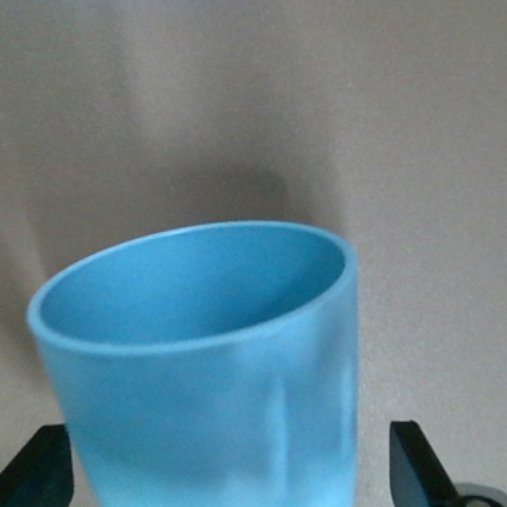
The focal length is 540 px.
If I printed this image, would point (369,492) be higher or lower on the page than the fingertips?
Point (369,492) is lower in the image.
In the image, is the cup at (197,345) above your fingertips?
Yes.
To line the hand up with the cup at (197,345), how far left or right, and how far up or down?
0.4 centimeters to the left and 4.4 centimeters up in the end effector's frame.
